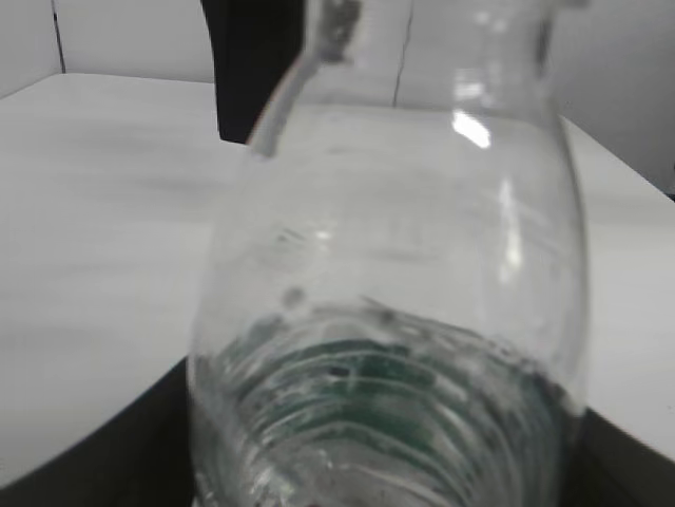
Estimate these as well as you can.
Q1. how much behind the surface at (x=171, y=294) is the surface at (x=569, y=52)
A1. 33.8 cm

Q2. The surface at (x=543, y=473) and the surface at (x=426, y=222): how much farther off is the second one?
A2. 28.2 cm

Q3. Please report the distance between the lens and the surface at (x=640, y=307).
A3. 28.5 cm

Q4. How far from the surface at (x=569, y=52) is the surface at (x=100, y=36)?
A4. 54.2 cm

